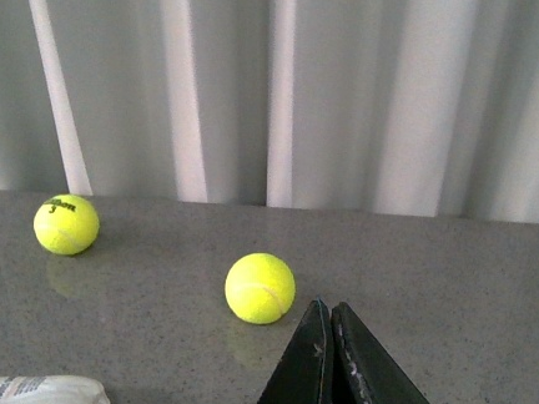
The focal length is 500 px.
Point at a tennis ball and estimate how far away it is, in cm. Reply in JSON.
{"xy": [67, 222], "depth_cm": 53.9}
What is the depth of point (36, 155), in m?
0.71
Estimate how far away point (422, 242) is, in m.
0.63
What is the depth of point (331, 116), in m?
0.63
